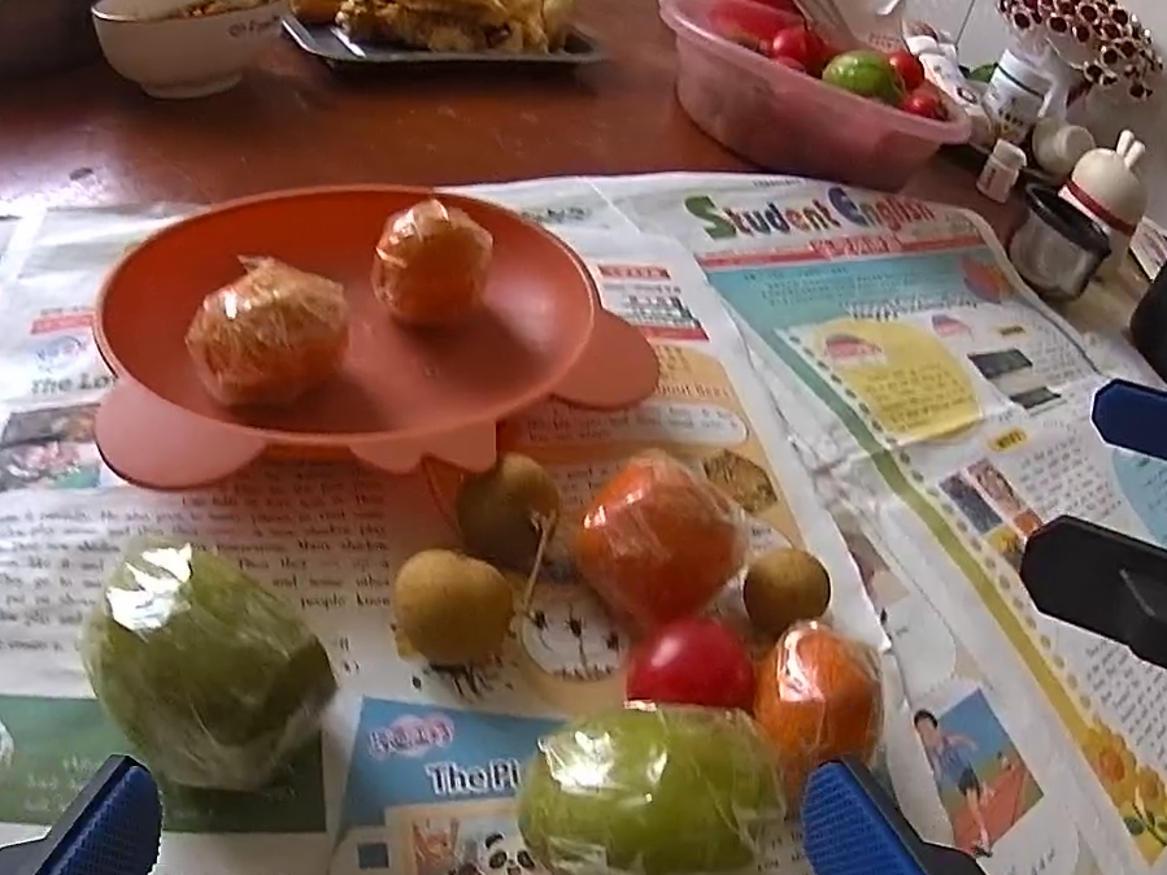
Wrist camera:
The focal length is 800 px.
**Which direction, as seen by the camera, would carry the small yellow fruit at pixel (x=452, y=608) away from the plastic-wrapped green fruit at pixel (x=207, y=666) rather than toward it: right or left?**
right

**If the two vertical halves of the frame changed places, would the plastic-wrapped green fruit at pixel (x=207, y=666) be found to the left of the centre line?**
no

